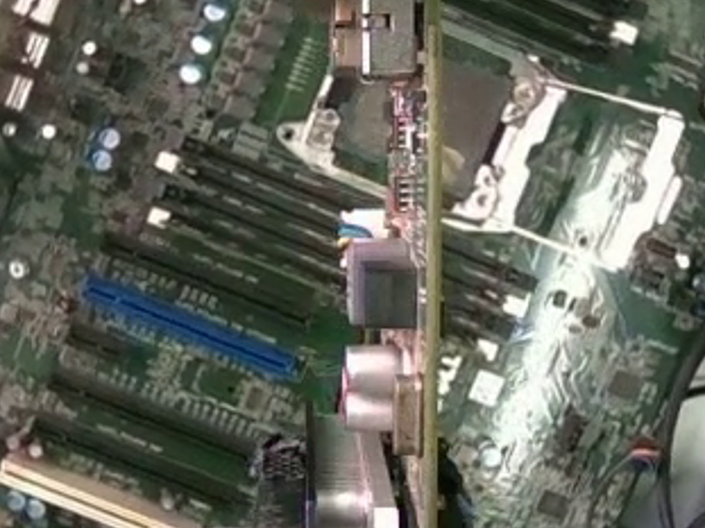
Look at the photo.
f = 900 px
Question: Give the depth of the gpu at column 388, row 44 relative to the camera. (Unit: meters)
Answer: about 0.114 m

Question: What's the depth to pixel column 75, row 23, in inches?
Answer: about 13.7 in

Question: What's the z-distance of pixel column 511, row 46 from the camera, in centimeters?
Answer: about 35.7 cm

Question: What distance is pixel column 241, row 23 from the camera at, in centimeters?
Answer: about 35.2 cm

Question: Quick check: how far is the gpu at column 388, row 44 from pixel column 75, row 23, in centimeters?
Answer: about 27.0 cm

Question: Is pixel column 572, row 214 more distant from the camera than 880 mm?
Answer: no

